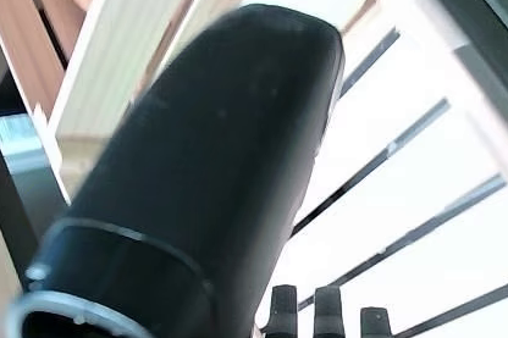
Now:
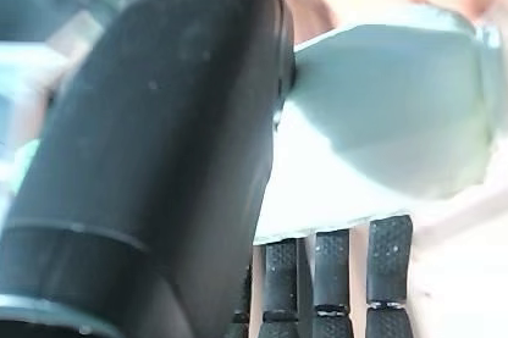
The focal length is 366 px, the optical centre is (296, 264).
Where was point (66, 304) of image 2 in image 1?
on the gripper
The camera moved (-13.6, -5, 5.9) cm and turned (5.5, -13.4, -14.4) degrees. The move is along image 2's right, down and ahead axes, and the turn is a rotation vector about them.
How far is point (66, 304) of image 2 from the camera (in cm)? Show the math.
Match in image 1: it moves with the camera, so can't triangulate
Depth ≈ 4.2 cm
